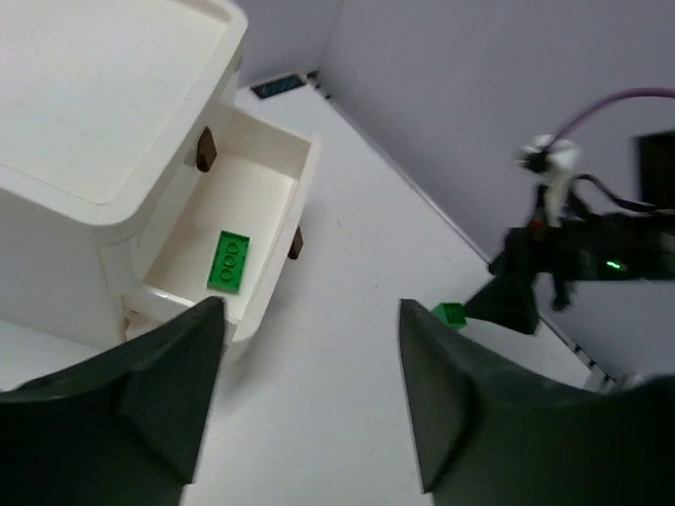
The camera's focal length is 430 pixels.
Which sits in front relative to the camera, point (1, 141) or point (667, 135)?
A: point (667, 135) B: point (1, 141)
B
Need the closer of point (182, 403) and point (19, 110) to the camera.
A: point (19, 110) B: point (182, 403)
B
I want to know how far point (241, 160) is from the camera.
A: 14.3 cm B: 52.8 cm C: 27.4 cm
B
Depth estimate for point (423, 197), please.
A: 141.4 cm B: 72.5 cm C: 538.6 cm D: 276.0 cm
B
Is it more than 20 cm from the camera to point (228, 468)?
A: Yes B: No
A
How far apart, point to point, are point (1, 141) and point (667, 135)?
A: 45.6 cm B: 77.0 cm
A
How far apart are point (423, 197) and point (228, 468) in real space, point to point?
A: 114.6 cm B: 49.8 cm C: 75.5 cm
B
